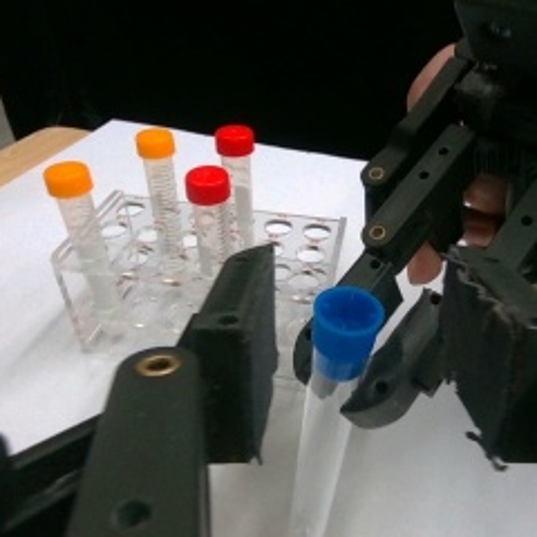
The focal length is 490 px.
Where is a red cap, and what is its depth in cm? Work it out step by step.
Pixel: (209, 177)
Edges: (186, 185), (229, 185)
Size in pixels = 229 - 186 = 43 px
Real size ≈ 1.9 cm
Depth = focal length · real size / size in pixels = 490 · 1.9 / 43 = 21.7 cm
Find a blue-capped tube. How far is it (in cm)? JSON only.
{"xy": [345, 309], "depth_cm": 11.7}
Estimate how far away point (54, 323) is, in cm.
32.3
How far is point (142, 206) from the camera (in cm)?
31.6
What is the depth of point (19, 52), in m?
1.26
